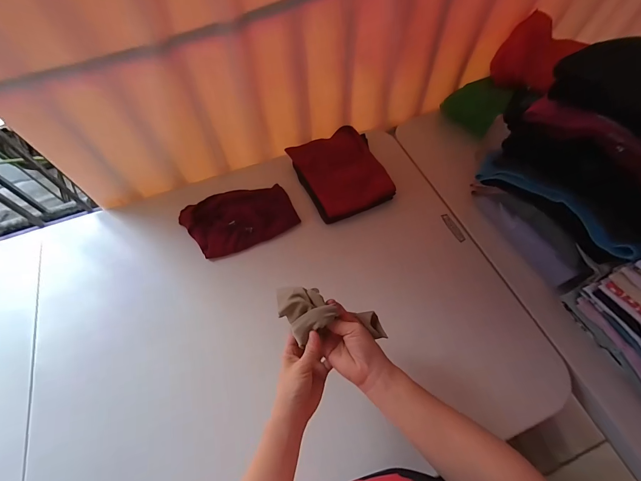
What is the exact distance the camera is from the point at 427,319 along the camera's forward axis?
653mm

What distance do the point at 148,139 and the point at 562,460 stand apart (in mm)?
1664

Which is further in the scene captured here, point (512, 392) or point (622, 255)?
point (512, 392)

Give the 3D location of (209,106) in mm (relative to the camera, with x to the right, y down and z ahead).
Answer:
(-236, -285, 636)

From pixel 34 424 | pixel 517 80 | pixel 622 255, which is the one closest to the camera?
pixel 622 255

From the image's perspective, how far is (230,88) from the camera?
623 millimetres

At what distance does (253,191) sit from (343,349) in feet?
1.509

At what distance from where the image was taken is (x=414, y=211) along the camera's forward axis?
0.701 meters

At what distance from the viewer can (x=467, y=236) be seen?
660 millimetres

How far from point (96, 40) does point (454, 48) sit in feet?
2.511

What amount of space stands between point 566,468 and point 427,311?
103.9 centimetres

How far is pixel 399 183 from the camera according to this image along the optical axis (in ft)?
2.417

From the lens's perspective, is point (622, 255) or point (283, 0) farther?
point (283, 0)

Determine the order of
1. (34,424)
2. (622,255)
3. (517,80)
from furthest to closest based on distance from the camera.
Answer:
(517,80)
(34,424)
(622,255)

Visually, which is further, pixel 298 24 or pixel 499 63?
pixel 499 63

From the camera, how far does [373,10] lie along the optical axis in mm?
616

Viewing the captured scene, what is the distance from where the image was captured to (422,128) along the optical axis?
2.962ft

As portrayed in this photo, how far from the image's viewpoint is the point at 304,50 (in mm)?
627

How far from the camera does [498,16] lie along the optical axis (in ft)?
2.298

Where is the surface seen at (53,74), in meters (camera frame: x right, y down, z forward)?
(-0.428, -0.266, 0.479)

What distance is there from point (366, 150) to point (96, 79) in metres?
0.533

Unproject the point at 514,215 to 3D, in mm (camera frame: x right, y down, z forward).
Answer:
(412, -54, 635)

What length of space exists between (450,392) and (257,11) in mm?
806
